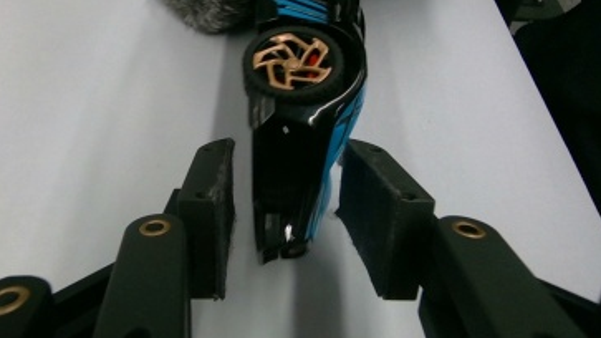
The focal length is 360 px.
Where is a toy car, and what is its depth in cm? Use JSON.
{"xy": [303, 65], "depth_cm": 7.3}
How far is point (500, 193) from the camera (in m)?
0.13
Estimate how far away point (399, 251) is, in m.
0.07
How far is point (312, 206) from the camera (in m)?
0.08
